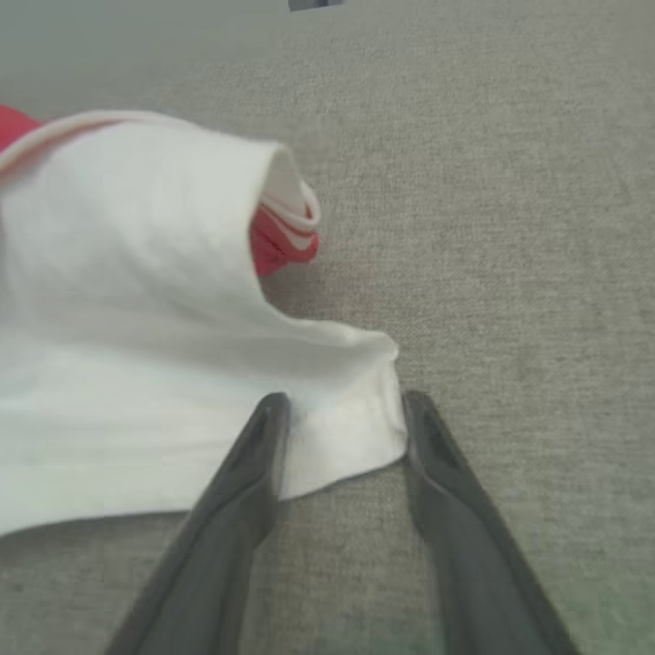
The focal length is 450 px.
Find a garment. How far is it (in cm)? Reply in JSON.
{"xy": [59, 369], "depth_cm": 11.0}
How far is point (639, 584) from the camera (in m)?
0.074
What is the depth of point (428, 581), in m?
0.081
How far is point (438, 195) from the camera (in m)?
0.129
